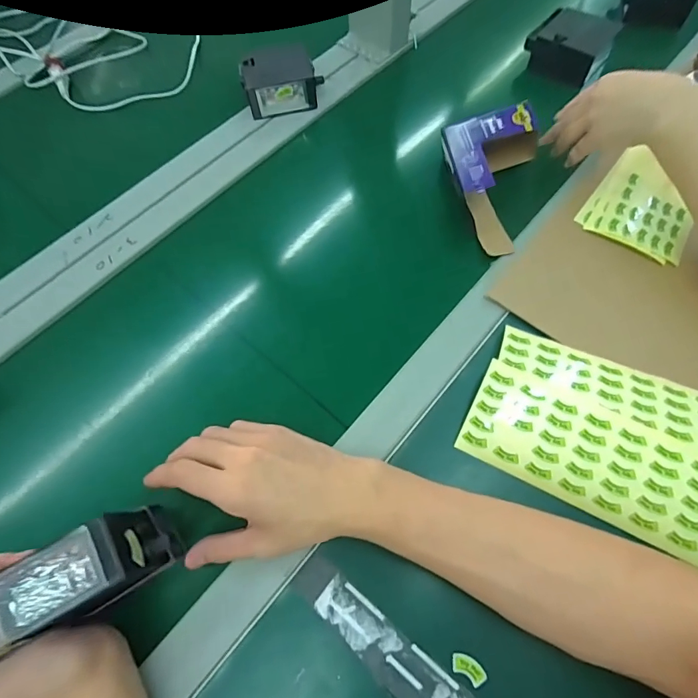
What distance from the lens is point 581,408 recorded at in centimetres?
34.7

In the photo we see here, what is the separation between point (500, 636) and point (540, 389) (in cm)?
18.4

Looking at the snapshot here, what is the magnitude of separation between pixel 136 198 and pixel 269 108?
0.20 metres

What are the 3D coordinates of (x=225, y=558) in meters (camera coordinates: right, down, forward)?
(-0.090, 0.152, 0.313)

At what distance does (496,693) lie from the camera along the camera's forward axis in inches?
11.31

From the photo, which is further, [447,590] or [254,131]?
[254,131]

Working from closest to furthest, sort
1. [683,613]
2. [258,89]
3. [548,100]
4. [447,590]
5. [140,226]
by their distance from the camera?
[683,613]
[447,590]
[140,226]
[258,89]
[548,100]

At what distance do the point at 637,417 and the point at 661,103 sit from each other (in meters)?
0.27

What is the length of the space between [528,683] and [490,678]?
0.079ft

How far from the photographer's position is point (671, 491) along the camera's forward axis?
318 millimetres

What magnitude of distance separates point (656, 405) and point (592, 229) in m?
0.19

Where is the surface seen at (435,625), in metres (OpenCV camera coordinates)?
(0.061, 0.196, 0.303)

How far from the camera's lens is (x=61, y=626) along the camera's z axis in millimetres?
258

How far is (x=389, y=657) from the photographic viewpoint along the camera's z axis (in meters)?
0.30

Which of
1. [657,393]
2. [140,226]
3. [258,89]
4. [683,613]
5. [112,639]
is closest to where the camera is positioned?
[683,613]

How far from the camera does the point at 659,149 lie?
15.34 inches

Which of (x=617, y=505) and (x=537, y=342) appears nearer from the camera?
(x=617, y=505)

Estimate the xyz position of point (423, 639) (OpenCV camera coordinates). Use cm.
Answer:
(5.3, 20.4, 30.2)

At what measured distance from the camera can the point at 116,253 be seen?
0.47 meters

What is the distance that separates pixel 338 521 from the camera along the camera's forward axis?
299 millimetres

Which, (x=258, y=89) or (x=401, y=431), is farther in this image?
(x=258, y=89)

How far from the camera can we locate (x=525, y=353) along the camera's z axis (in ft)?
1.23

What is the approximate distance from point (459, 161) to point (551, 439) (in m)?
0.29
